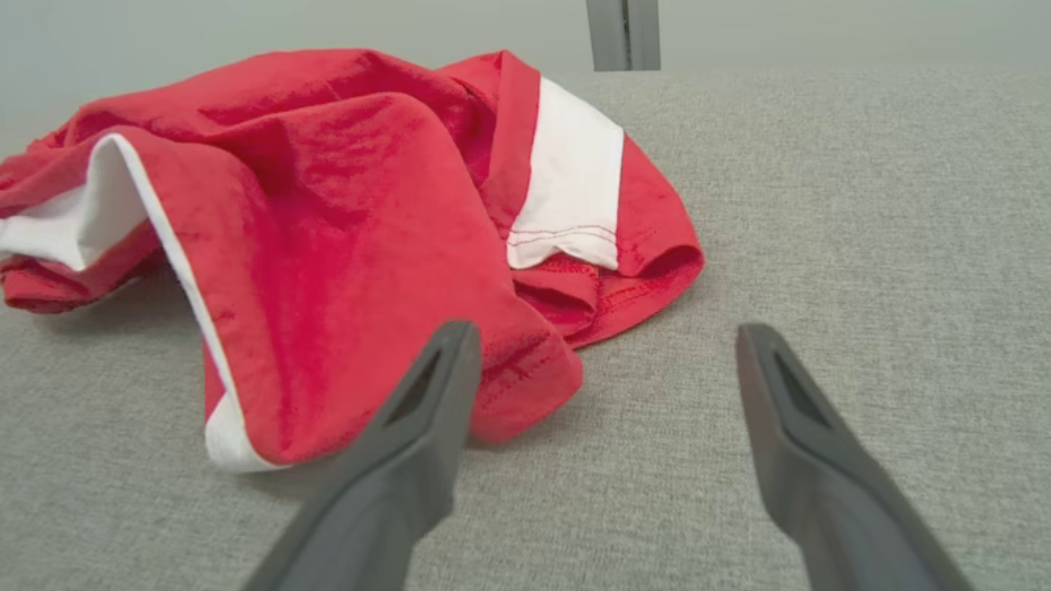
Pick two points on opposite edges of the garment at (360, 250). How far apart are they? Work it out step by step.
Physical span: about 25.5 cm
Endpoints: (3, 294), (686, 210)
Span in pixels = sqrt((686 - 3)^2 + (294 - 210)^2) = 688 px
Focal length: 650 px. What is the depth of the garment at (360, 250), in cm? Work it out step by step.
Depth = focal length * physical span / span in pixels = 650 * 25.5 / 688 = 24.1 cm
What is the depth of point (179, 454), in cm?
20.3
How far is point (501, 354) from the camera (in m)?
0.176
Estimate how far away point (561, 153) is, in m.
0.259
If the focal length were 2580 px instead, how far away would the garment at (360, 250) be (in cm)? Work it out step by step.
Depth = focal length * physical span / span in pixels = 2580 * 25.5 / 688 = 95.6 cm
